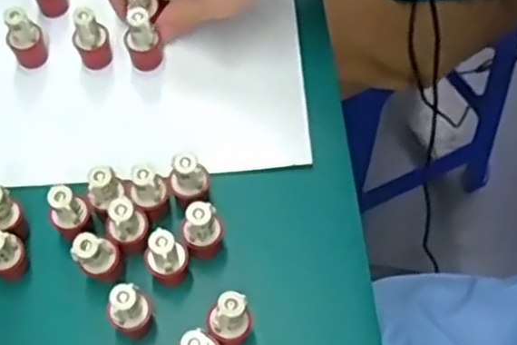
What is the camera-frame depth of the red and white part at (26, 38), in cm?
44.8
